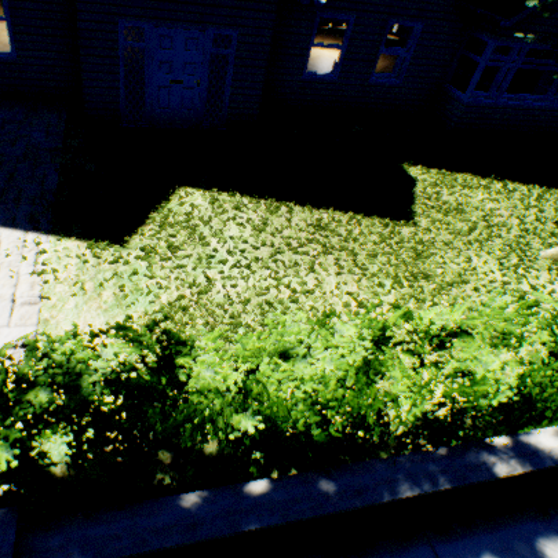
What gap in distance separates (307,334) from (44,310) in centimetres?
372

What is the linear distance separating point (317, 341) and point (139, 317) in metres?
2.83

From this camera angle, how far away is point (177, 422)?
10.8ft

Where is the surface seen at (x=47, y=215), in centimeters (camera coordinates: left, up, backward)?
(392, 107, -699)

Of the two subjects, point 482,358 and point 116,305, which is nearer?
point 482,358

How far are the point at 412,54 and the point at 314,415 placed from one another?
11643mm

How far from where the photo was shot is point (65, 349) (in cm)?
337

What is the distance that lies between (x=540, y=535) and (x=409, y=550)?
1.46 metres

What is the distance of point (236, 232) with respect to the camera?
25.4 ft

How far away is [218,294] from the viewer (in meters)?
6.55

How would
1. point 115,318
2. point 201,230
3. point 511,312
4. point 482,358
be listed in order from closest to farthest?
point 482,358 < point 511,312 < point 115,318 < point 201,230

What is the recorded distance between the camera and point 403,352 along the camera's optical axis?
14.4 ft

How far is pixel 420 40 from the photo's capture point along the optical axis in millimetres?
11951

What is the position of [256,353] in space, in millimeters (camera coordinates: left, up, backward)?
(218, -645, -3935)

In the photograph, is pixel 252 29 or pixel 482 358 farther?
pixel 252 29

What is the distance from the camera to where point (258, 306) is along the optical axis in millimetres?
6550

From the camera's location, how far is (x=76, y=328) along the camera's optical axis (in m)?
3.36

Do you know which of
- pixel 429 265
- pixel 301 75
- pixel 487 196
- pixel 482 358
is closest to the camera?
pixel 482 358

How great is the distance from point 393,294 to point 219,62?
10.9m

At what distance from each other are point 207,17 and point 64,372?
27.2 ft

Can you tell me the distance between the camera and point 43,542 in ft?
10.5

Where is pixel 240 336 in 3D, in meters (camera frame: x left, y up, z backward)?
(0.35, -0.49, -3.79)

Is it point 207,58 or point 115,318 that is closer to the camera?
point 115,318
